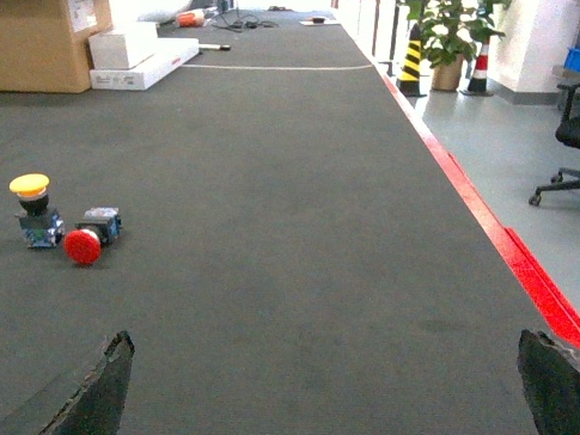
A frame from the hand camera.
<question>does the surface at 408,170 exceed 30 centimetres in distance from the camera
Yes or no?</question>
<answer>Yes</answer>
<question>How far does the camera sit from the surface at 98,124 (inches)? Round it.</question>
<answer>Around 37 inches</answer>
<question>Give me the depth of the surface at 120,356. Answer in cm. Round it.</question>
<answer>Around 9 centimetres</answer>
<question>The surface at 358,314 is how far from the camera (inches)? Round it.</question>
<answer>Around 18 inches</answer>
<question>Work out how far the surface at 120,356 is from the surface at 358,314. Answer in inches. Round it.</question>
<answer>Around 15 inches</answer>
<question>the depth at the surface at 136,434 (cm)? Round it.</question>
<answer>Around 32 centimetres</answer>
